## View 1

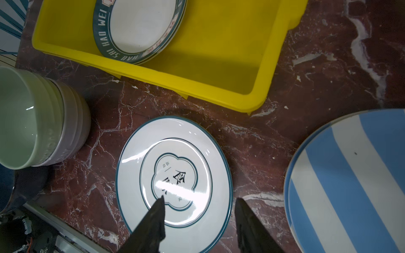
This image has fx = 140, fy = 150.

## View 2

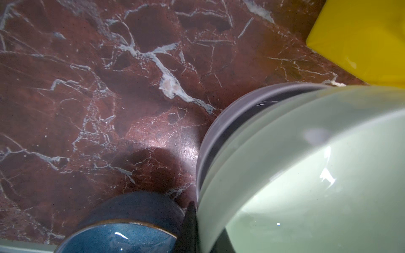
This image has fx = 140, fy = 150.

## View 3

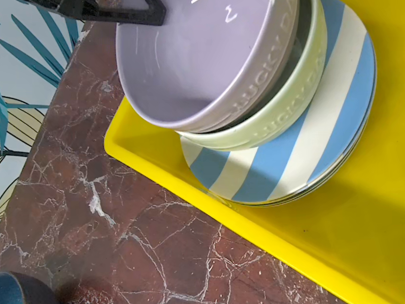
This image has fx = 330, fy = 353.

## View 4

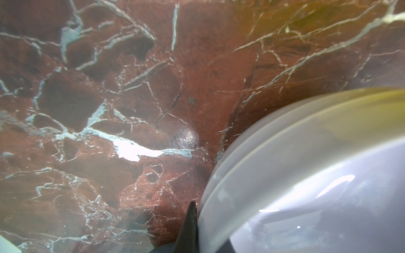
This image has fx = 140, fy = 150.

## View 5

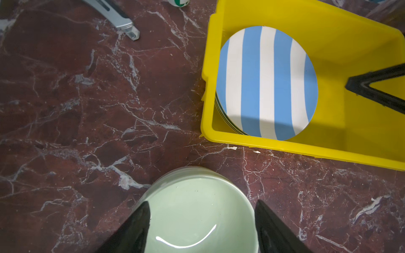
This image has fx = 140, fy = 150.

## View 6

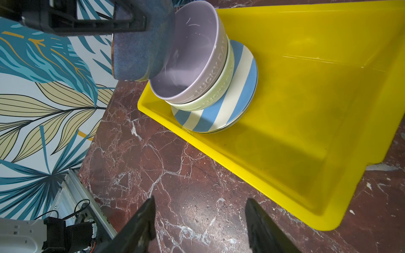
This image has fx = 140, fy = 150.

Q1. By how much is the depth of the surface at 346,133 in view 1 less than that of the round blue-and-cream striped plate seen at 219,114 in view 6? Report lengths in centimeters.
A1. 11.6cm

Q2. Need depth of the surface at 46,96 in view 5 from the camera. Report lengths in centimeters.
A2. 23.7cm

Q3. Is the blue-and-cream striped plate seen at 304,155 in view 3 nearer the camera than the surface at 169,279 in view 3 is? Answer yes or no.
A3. Yes

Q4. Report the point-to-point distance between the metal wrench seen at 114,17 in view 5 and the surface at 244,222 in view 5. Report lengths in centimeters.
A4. 37.9cm

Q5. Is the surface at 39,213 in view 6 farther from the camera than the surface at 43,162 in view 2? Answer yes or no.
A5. Yes

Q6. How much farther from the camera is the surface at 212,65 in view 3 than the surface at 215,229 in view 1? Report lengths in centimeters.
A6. 11.1cm

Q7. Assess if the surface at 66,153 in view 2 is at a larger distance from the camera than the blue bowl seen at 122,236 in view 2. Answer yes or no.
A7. No

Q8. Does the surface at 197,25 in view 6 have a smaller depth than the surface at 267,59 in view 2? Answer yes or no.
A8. No

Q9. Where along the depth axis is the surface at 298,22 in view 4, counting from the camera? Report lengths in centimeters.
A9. 8.2cm

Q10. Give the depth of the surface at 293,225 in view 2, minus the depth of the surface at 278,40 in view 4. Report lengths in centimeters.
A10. 4.5cm

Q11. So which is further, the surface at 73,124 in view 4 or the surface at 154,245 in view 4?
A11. The surface at 154,245 in view 4

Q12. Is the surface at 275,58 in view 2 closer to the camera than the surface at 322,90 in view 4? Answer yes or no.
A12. No

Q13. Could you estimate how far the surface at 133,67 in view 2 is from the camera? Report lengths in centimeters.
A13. 14.8cm

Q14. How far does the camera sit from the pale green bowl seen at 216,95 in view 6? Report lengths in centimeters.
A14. 23.5cm

